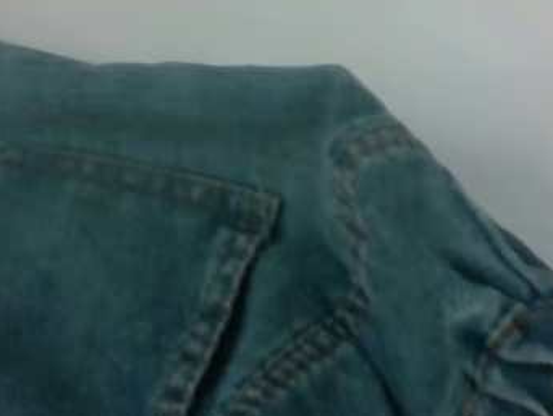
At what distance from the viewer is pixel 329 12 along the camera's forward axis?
12.55 inches

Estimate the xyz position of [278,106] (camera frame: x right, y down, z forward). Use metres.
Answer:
(0.001, -0.029, 0.278)

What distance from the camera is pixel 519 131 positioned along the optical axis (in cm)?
28.1

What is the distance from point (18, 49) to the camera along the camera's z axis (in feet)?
1.123

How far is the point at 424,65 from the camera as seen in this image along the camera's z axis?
11.80 inches

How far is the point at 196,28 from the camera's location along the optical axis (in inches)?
13.03

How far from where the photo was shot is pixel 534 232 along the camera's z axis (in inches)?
10.46

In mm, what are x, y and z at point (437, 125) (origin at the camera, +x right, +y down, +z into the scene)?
(47, -24, 289)

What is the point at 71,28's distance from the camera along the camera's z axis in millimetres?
346

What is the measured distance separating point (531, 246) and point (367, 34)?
0.088 m

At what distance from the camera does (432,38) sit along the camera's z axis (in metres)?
0.303
